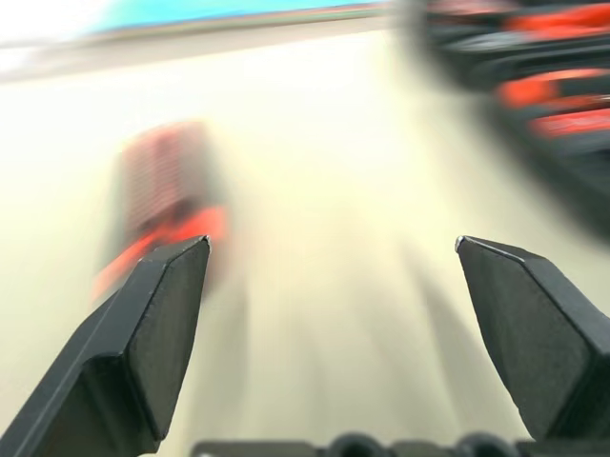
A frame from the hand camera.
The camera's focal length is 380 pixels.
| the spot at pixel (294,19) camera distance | 35.5 centimetres |
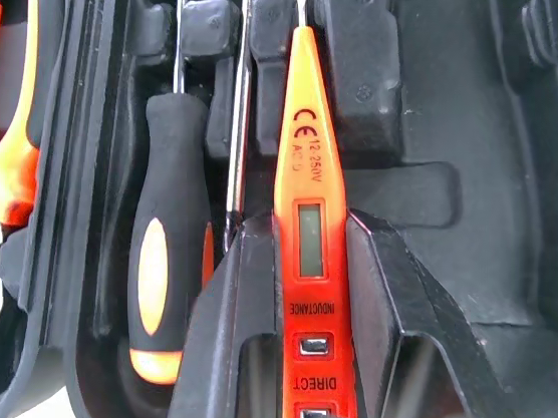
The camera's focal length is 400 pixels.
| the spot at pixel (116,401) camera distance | 10.8 centimetres |
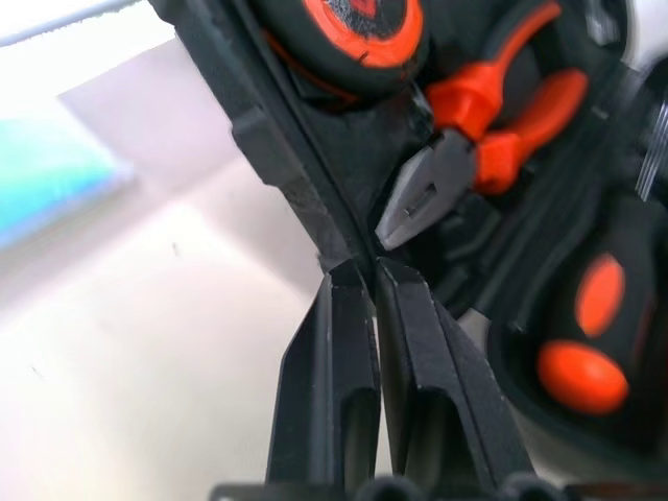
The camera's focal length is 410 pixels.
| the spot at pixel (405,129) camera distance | 12.5 centimetres |
